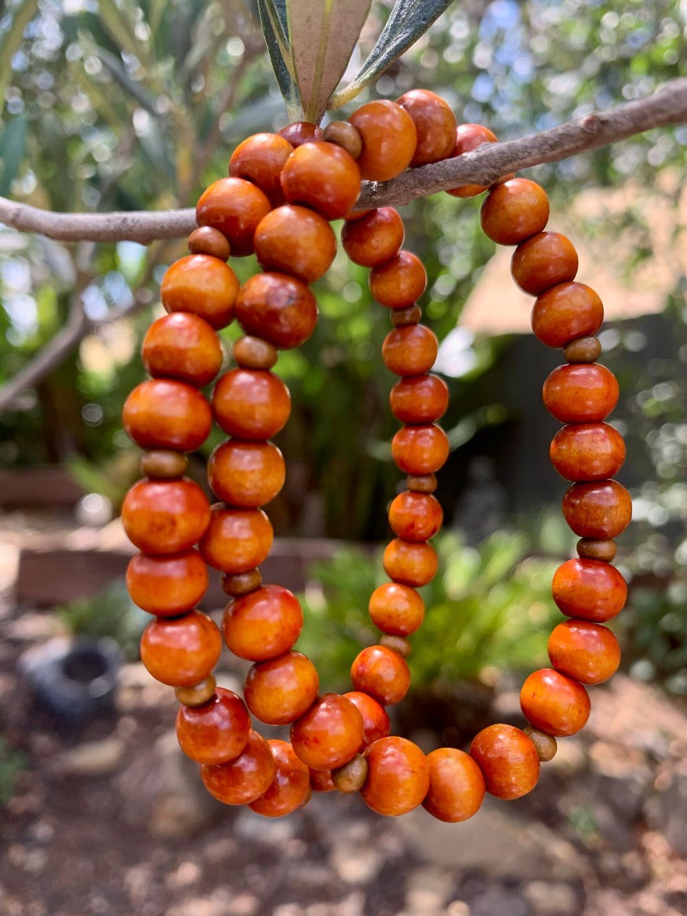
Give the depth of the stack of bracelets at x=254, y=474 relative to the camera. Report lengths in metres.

0.097 m

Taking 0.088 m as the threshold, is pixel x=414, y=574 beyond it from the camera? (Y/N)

Y

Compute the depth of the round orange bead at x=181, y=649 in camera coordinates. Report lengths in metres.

0.095 m

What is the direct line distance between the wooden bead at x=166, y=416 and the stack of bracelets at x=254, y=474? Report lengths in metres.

0.012 m

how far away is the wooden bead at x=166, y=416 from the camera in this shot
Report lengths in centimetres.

9.3 cm

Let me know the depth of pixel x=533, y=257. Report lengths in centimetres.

11.4 cm

